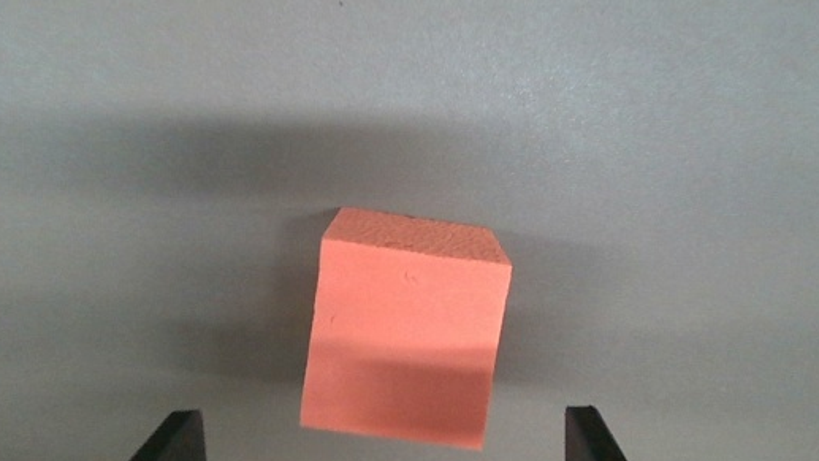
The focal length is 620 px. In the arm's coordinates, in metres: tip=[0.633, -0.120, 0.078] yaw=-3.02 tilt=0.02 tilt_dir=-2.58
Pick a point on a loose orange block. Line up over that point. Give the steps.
Loose orange block: pixel (409, 323)
Where the gripper would land: (389, 375)
Error right in the image ~ 0.006 m
Error up in the image ~ 0.016 m
Image right, in the arm's axes = (cos(yaw), sin(yaw)) = (cos(-3.02), sin(-3.02)) = (-0.993, -0.121)
Image up, in the arm's axes = (-sin(yaw), cos(yaw)) = (0.121, -0.993)
Move = error right * image right + error up * image up = 0.006 * (-0.993, -0.121) + 0.016 * (0.121, -0.993) = (-0.004, -0.017) m
New position = tip + move = (0.633, -0.120) + (-0.004, -0.017) = (0.629, -0.137) m
Length of the move = sqrt((-0.004)**2 + (-0.017)**2) = 0.017 m
Lined up already (within 0.02 m)? 0.017 < 0.02, so yes
